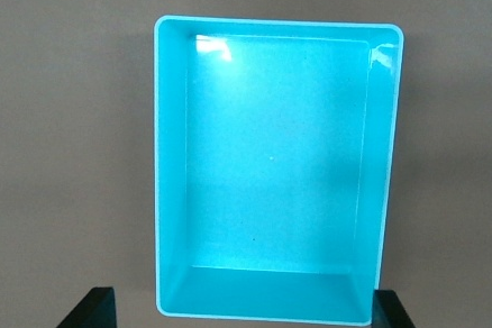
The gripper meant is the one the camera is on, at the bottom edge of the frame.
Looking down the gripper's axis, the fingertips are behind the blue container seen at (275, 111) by 0.38 metres.
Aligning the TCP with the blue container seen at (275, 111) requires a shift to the right.
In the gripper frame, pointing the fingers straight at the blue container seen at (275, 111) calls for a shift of 0.02 metres right and 0.08 metres up.
